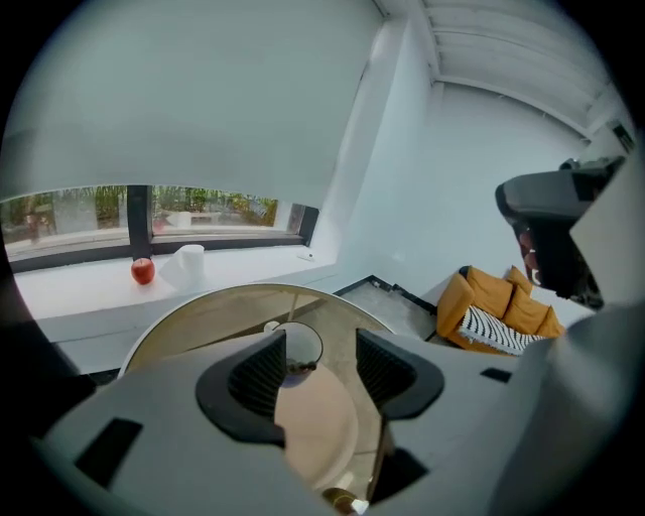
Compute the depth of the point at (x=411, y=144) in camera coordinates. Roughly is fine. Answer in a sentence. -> The z-distance from the camera to the point at (x=411, y=144) is 104cm.
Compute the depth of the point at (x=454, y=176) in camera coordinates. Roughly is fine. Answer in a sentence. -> The z-distance from the camera to the point at (x=454, y=176) is 113cm.
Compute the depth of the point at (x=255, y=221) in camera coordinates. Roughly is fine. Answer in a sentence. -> The z-distance from the camera to the point at (x=255, y=221) is 96cm.
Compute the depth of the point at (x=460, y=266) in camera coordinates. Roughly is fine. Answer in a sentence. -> The z-distance from the camera to the point at (x=460, y=266) is 123cm.
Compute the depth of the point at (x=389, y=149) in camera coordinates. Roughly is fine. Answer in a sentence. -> The z-distance from the camera to the point at (x=389, y=149) is 81cm.
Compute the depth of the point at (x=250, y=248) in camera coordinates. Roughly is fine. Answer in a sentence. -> The z-distance from the camera to the point at (x=250, y=248) is 77cm.
